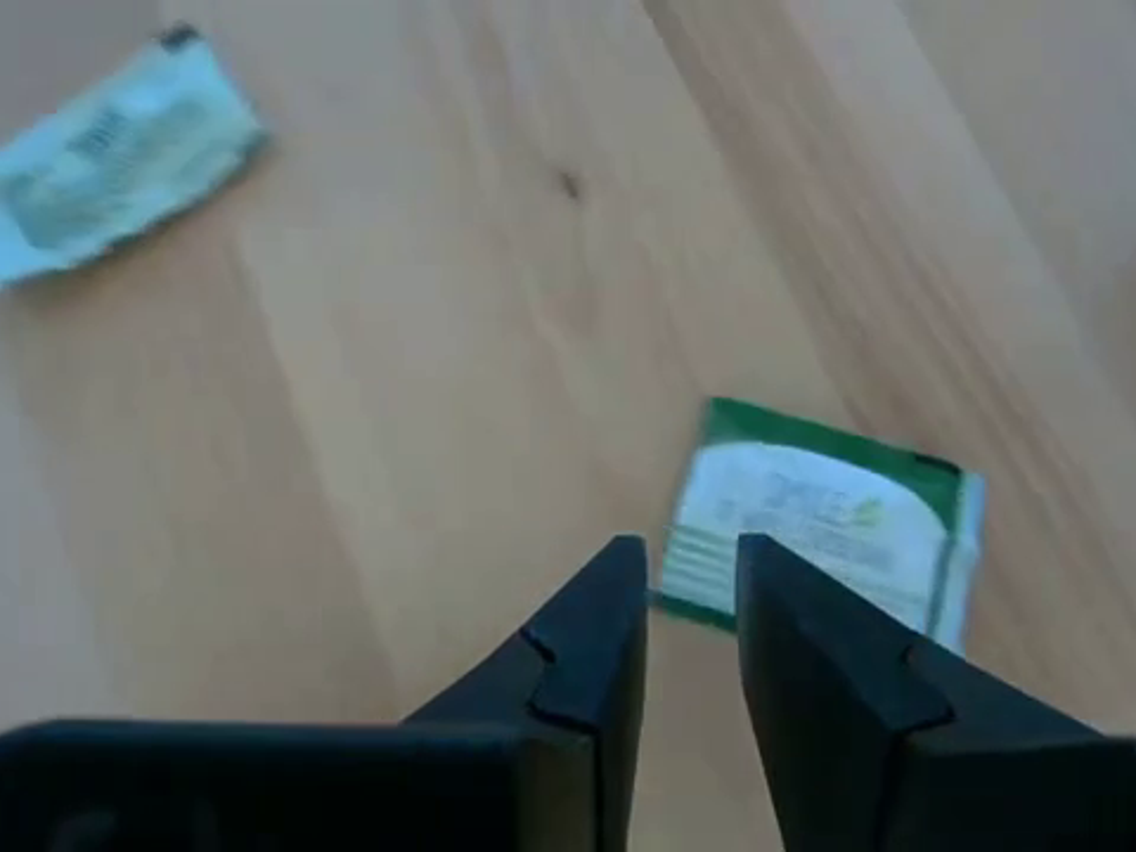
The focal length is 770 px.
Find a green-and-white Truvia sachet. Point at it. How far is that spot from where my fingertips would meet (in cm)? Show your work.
Where the fingertips would meet: pixel (664, 567), depth ~ 11.0 cm
Green-and-white Truvia sachet: pixel (867, 505), depth ~ 14.1 cm
Forward = object depth - fingertip depth = 14.1 - 11.0 = 3.1 cm
Right of the fingertips ~ 4.0 cm
Down from the fingertips ~ -0.6 cm
Total distance = sqrt(forward**2 + right**2 + down**2) = sqrt(3.1**2 + 4.0**2 + (-0.6)**2) = 5.1 cm
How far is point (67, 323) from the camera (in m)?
0.151
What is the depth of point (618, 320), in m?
0.149
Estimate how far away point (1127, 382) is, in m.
0.145
